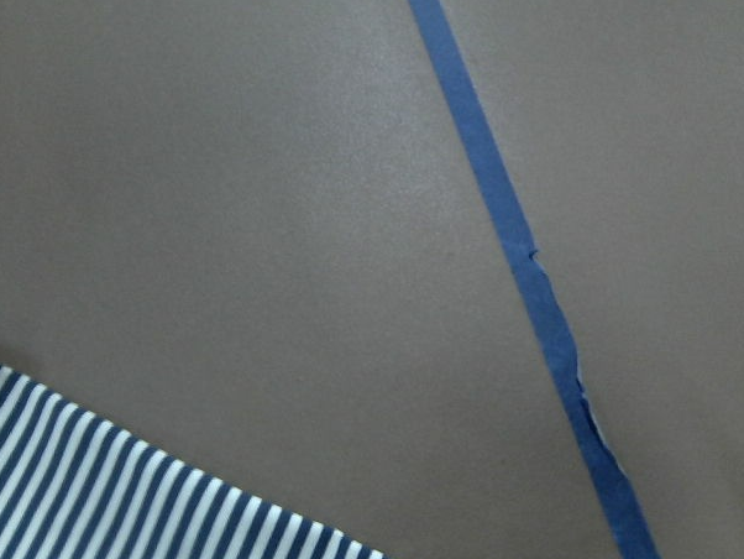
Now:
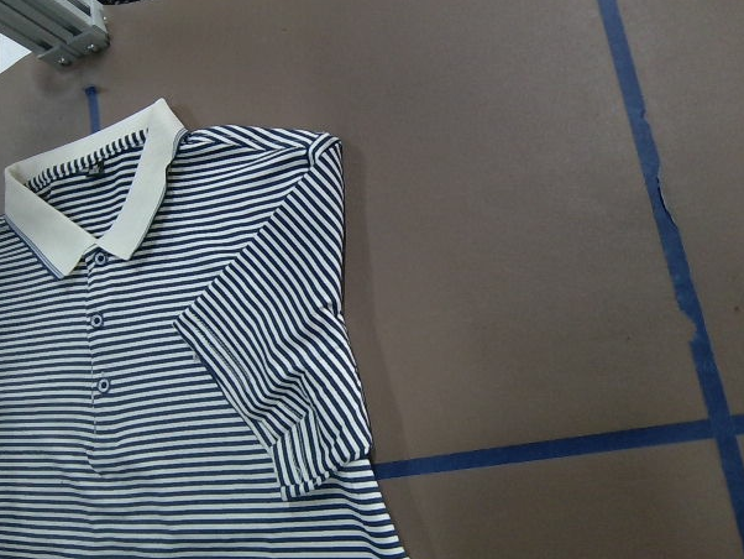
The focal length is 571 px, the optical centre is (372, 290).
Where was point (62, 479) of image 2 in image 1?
out of view
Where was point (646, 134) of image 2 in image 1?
[541, 289]
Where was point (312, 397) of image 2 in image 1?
out of view
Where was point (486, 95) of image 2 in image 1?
[236, 213]
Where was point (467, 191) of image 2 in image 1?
[211, 413]
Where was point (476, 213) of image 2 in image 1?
[233, 462]
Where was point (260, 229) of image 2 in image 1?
out of view
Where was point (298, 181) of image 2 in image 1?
out of view
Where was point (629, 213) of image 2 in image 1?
[533, 450]
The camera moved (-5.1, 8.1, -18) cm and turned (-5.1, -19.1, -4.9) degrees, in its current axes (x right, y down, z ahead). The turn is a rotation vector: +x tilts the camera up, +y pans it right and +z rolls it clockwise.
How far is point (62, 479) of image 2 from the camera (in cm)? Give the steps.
Match in image 1: out of view, so can't triangulate
Estimated depth ≈ 43.2 cm
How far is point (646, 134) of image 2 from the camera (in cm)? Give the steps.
Match in image 1: (541, 289)
Lens distortion: small
With the camera's turn undone = (541, 289) rotated by (5.1, 19.1, 4.9) degrees = (783, 259)
Disparity in x = 783 - 646 = 137 px
Pixels from centre = 783 - 372 = 411 px
Depth = (focal length · move right - pixels from centre · move ahead) / disparity = (571 · (-5.1) - 411 · (-18)) / 137 = (-2912.1 - (-7398)) / 137 = 4485.9 / 137 = 32.7 cm
